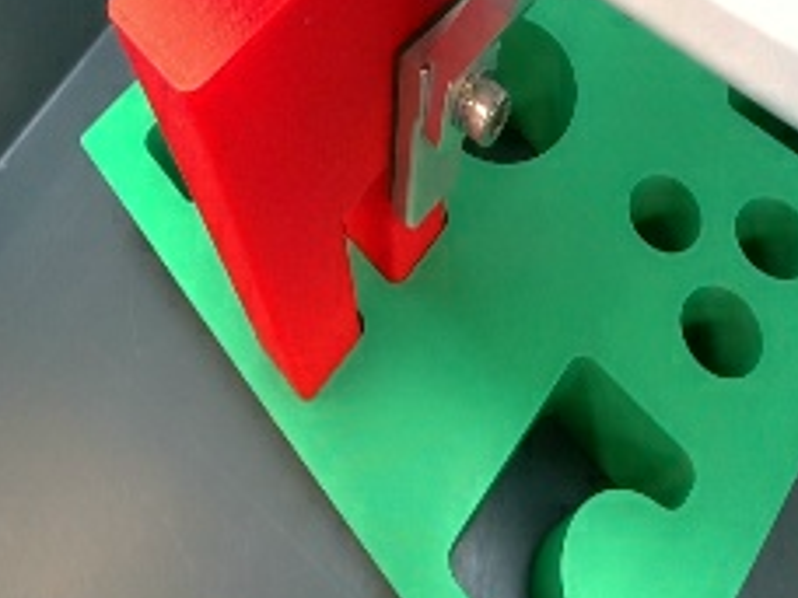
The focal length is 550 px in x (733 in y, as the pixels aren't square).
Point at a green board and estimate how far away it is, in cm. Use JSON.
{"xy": [638, 288], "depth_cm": 16.5}
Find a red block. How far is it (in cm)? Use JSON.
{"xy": [267, 43], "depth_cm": 8.9}
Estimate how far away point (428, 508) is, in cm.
15.3
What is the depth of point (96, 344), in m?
0.231
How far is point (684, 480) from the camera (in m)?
0.150
